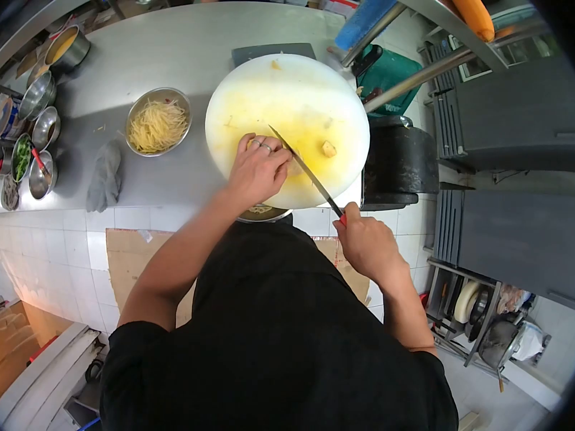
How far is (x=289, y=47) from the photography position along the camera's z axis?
472 millimetres

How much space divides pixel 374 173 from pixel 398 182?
224 millimetres

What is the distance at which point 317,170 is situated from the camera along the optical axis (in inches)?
18.22

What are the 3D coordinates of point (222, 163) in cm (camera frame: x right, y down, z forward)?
(-12.6, -10.3, 41.3)

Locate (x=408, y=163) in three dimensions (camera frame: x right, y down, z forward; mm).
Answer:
(382, -163, 609)

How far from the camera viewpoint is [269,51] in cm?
46.5

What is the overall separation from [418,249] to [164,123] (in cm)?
196.1

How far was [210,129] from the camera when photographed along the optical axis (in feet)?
1.34

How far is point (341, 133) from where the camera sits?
45.9 centimetres

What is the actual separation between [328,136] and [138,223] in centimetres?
128.4

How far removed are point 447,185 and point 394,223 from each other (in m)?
0.54

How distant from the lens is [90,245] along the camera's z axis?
1.07m

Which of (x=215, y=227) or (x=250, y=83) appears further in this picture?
(x=250, y=83)

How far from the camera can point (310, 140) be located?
0.45m

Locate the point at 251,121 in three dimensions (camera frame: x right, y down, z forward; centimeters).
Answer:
(-7.2, -19.5, 42.5)

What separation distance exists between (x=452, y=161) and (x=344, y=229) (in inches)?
67.46

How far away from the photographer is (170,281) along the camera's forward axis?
291 millimetres

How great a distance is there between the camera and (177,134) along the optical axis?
1.486 feet

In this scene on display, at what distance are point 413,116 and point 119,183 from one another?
83.31 inches

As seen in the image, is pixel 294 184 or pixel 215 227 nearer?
pixel 215 227
